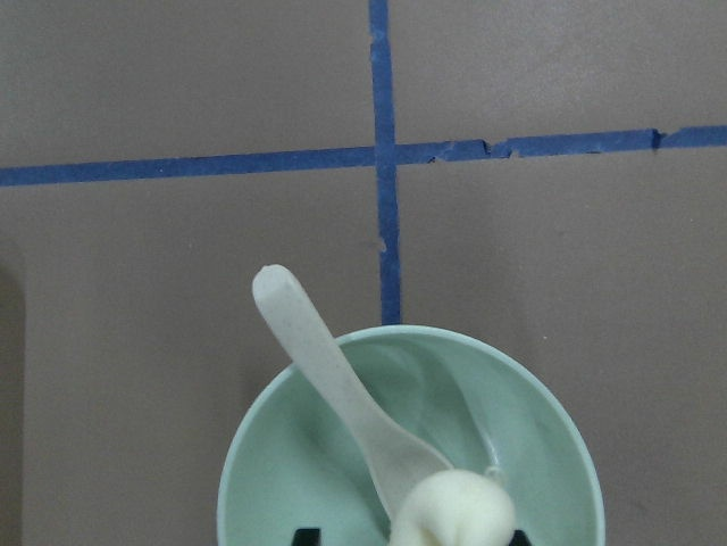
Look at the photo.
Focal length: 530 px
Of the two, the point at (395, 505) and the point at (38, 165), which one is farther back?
The point at (38, 165) lies farther out.
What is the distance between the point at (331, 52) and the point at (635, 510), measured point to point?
About 25.6 cm, straight-line.
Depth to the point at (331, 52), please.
It's 26.3 cm away.
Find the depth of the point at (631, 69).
Its depth is about 24.9 cm.
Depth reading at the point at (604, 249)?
Looks like 24.2 cm.
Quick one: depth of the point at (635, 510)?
Around 23.1 cm.
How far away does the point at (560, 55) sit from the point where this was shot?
Somewhere near 25.2 cm.
